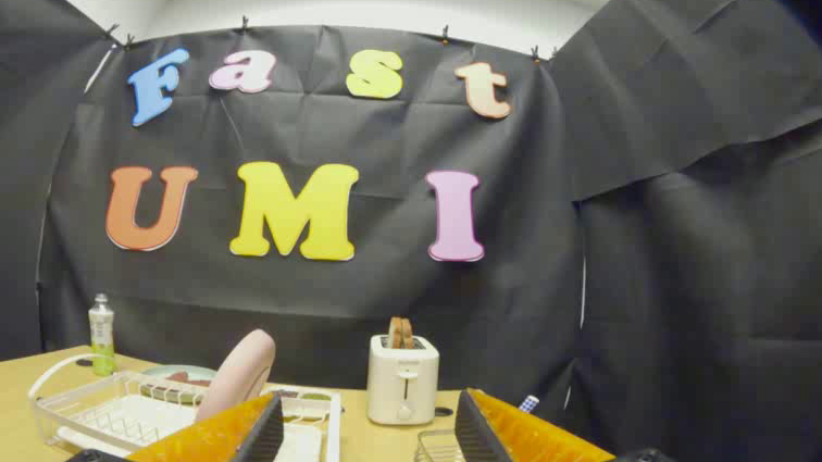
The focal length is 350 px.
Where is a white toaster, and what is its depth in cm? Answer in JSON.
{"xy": [402, 379], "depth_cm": 57.1}
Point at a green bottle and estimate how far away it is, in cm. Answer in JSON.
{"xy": [102, 335], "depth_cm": 58.4}
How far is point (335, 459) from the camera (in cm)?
30.3
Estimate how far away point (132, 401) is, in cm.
45.3
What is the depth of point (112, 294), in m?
0.842
